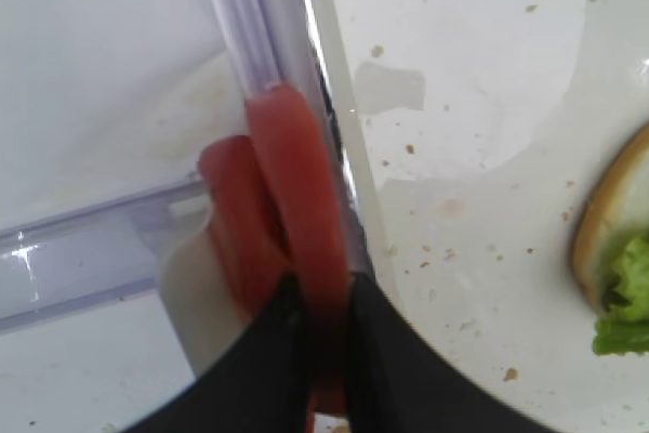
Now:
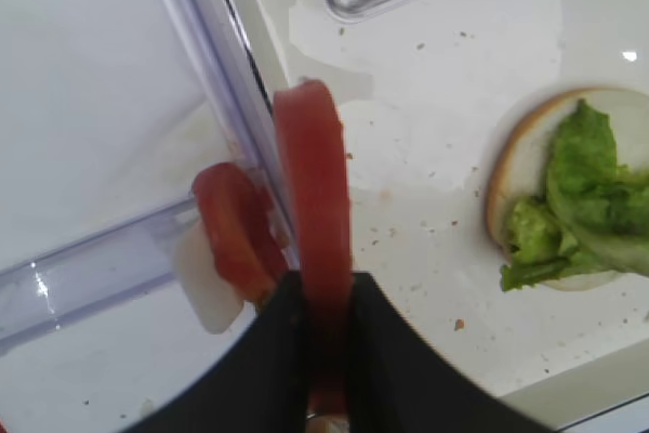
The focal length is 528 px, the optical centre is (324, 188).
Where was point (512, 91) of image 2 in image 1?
[639, 87]
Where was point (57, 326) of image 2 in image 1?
out of view
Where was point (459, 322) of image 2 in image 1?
[511, 371]
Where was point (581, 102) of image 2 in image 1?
out of view
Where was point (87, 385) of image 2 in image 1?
[32, 405]
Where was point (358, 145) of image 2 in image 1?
[423, 136]
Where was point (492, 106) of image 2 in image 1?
[610, 104]
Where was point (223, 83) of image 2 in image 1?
[254, 30]
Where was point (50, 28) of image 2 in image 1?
out of view
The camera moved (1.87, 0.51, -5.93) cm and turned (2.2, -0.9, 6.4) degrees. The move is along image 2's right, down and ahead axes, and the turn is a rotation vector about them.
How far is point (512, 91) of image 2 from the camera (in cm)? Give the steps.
Same point in image 1: (639, 87)
Lens distortion: small
Without the rotation = (639, 87) rotated by (-2.2, 0.9, -6.4) degrees = (636, 72)
Disparity in x = 636 − 512 = 124 px
Pixels from centre = 636 − 324 = 312 px
Depth = (focal length × move right − pixels from centre × move ahead) ÷ disparity = (528 × 1.87 − 312 × (-5.93)) ÷ 124 = (987.36 − (-1850.16)) ÷ 124 = 2837.52 ÷ 124 = 22.9 cm
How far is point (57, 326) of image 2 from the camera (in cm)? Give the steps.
Same point in image 1: out of view, so can't triangulate
Depth ≈ 24.4 cm
